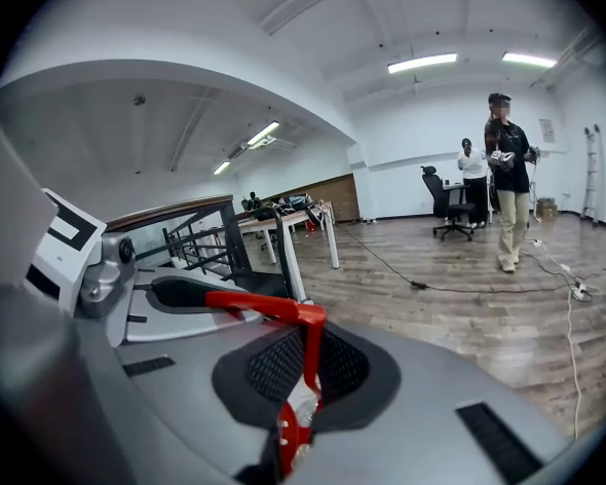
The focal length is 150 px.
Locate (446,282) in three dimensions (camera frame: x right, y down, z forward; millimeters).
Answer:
(1193, 338, 983)

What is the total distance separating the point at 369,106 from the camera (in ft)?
9.54

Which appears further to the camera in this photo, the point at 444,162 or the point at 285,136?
the point at 285,136

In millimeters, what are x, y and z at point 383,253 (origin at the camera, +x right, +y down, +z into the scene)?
(1060, 145, 1885)

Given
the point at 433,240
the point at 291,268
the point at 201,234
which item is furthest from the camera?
the point at 433,240

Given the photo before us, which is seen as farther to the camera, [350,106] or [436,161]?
[350,106]

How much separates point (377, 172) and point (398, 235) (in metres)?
2.08

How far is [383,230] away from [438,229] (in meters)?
1.07

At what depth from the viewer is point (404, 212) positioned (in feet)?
11.41

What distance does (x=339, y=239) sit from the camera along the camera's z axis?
2.99 meters

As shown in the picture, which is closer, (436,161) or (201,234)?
(201,234)

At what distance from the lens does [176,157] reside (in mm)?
3881

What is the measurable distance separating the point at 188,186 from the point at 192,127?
2.95 m

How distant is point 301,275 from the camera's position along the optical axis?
6.003 feet

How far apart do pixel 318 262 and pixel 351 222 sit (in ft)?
9.19

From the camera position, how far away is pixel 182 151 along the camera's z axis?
3672mm

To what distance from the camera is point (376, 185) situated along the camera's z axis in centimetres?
368.0

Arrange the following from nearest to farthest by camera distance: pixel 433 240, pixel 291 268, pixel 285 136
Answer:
1. pixel 291 268
2. pixel 433 240
3. pixel 285 136

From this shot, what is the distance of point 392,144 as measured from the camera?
9.844 feet

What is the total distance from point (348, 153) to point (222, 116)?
332.8cm

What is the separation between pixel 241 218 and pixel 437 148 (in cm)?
419.6

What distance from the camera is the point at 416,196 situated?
3.17m

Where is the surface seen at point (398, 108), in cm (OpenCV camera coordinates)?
(220.8, -316.4, 256.0)
